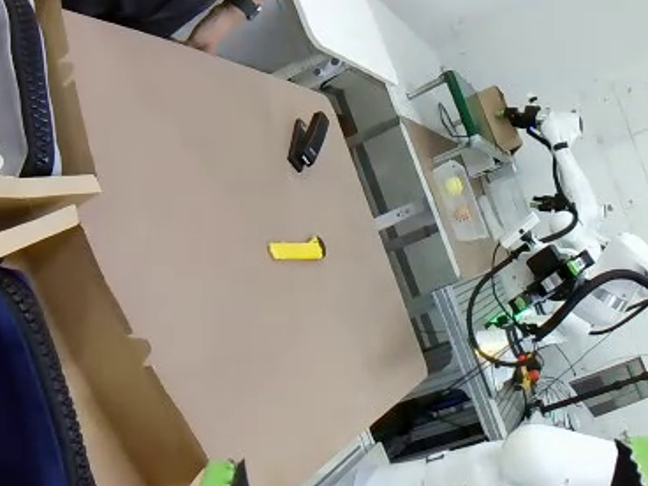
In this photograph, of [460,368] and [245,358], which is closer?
[245,358]

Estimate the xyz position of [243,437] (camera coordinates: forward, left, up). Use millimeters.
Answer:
(671, 90, -210)

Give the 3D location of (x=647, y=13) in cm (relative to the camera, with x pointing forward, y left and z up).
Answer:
(294.9, -167.2, 126.9)

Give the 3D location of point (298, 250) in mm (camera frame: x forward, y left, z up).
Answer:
(923, 37, -11)

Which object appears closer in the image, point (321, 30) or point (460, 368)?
point (321, 30)

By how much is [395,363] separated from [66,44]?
76.9 centimetres

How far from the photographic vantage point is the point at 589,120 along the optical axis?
10.344ft

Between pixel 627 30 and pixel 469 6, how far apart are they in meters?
0.859

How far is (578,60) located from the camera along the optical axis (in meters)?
3.148

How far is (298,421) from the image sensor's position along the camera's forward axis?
0.768 m

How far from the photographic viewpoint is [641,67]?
9.815 ft

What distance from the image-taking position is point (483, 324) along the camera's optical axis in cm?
213.2

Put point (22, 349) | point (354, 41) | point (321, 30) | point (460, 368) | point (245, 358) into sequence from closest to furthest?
point (22, 349)
point (245, 358)
point (321, 30)
point (354, 41)
point (460, 368)

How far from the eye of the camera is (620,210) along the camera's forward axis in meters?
3.116

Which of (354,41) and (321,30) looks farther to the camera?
(354,41)

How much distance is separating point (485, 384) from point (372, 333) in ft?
3.318

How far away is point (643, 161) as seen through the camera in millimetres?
3035

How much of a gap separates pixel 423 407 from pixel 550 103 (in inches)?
70.83

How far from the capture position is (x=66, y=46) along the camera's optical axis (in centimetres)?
51.6

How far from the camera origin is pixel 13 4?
1.482 feet

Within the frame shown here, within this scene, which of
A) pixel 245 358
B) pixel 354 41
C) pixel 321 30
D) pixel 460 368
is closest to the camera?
pixel 245 358

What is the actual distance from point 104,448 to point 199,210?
0.331m

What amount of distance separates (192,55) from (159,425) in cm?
55.2
